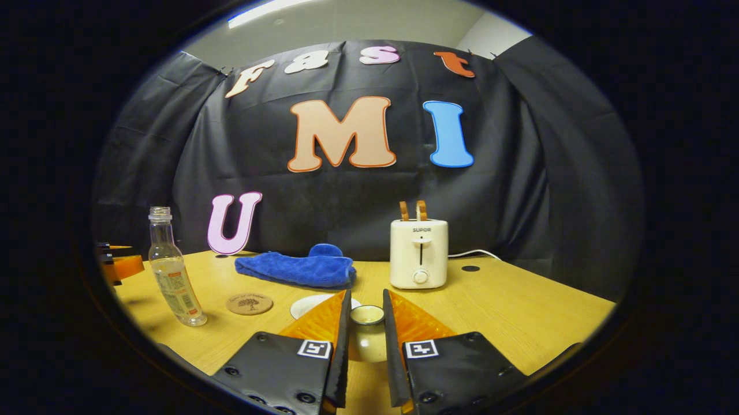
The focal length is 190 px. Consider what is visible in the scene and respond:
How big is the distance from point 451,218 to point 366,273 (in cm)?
34.5

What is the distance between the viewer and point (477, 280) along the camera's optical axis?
0.376 metres

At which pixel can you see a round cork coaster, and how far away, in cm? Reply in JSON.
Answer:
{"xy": [249, 304], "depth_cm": 25.0}

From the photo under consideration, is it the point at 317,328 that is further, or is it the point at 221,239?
the point at 221,239

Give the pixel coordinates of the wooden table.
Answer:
[519, 311]

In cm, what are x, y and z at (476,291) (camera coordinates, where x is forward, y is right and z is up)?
(31.5, 22.5, -19.4)

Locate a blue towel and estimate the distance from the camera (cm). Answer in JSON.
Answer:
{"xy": [297, 268], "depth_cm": 42.9}

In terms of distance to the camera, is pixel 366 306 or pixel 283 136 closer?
pixel 366 306

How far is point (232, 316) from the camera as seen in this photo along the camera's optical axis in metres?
0.199

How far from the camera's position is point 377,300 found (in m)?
0.333

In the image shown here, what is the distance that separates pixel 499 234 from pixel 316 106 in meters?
0.890

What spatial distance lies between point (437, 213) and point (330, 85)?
0.740m

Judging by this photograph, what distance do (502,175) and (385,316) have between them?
675 millimetres

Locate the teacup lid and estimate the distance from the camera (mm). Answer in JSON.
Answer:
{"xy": [367, 316], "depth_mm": 113}

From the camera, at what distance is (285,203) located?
64.5 centimetres

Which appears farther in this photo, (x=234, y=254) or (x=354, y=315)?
(x=234, y=254)

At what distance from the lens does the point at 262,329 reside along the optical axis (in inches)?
7.18

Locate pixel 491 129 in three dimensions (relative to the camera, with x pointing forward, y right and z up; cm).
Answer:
(55.2, 48.1, 37.3)

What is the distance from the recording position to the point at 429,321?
88 mm

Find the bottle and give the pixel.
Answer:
[171,271]

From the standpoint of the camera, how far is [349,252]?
0.662 meters

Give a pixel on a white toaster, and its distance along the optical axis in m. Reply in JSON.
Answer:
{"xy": [418, 253], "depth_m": 0.365}

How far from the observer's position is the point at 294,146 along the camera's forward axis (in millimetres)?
620
